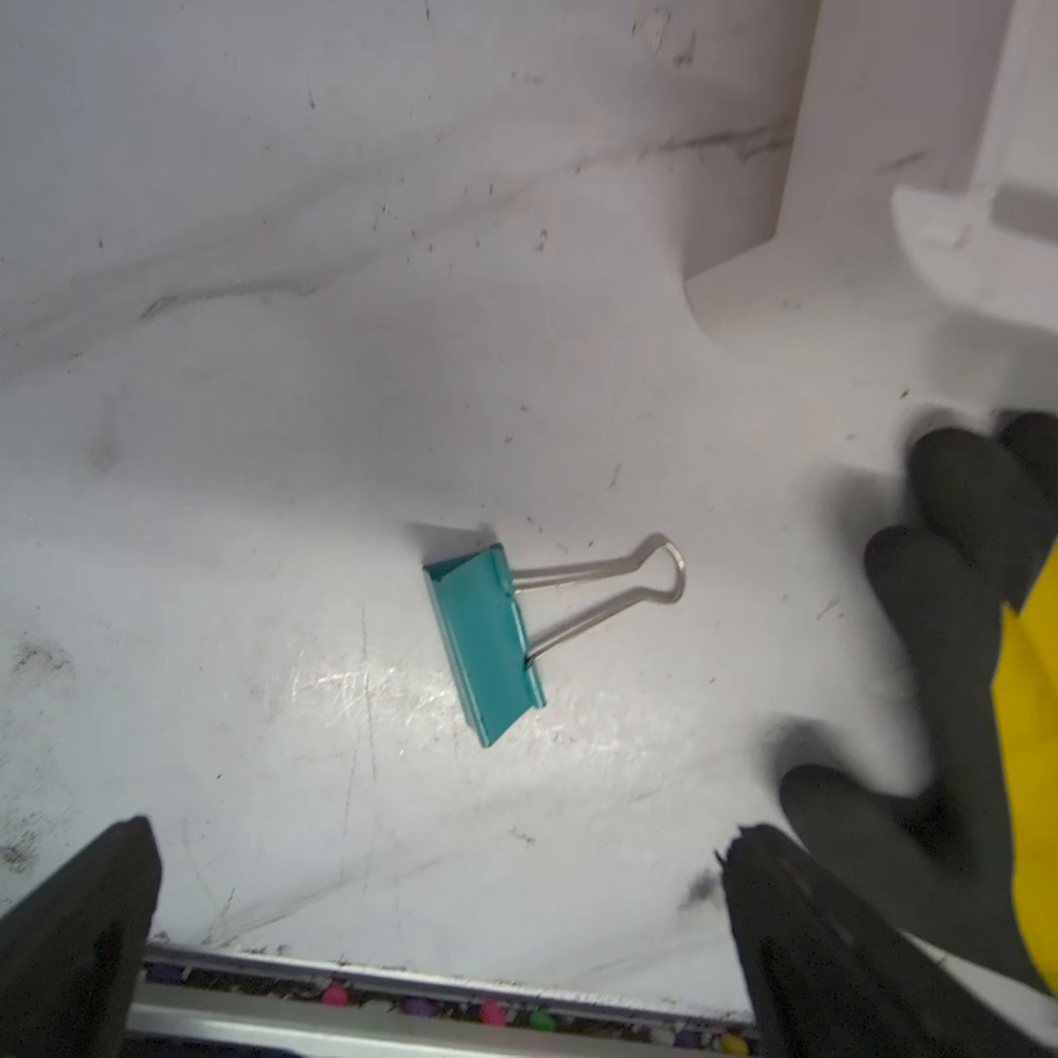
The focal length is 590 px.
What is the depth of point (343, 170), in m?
0.167
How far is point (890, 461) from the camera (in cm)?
19.3
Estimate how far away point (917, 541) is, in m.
0.166
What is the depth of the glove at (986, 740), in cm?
18.3
